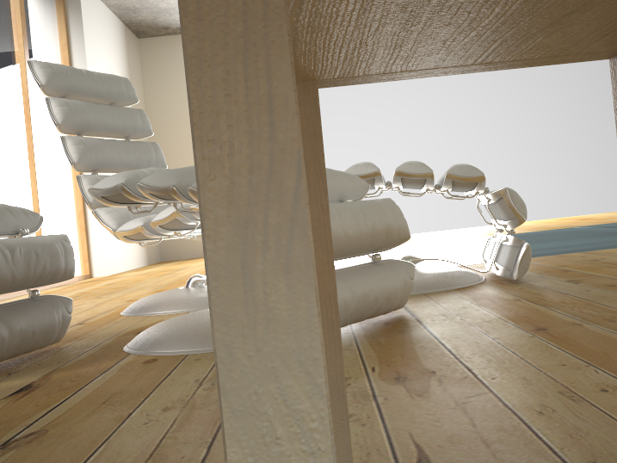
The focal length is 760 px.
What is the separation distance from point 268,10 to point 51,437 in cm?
97

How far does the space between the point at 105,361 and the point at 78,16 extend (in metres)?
5.12

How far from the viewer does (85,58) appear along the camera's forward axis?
623 cm

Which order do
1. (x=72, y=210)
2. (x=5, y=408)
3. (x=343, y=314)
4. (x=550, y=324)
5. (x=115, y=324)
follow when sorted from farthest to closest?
(x=72, y=210)
(x=115, y=324)
(x=343, y=314)
(x=550, y=324)
(x=5, y=408)

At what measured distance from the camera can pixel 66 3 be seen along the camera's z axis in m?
6.23

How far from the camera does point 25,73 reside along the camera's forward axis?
17.1 ft

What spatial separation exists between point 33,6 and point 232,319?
585 centimetres

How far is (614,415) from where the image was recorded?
2.91 ft

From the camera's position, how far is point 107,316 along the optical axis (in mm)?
2820

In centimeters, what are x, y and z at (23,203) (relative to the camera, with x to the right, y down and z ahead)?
(-184, -18, 502)

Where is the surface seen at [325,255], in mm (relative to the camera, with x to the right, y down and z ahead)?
(16, 21, 696)

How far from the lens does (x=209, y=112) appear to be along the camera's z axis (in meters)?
0.28

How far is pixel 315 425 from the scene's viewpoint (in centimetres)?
28

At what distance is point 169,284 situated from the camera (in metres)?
4.28

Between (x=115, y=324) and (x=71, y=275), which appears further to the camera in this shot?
(x=115, y=324)

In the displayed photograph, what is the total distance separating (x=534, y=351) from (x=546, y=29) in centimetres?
85

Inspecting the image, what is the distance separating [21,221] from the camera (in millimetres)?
2006

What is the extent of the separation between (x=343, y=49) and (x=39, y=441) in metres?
0.79

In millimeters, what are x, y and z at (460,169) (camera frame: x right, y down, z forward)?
(475, -192, 2355)

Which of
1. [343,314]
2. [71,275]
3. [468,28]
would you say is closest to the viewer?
[468,28]

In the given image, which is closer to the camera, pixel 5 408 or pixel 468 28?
pixel 468 28

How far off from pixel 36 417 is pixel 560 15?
1048 mm

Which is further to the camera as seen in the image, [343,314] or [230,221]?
[343,314]
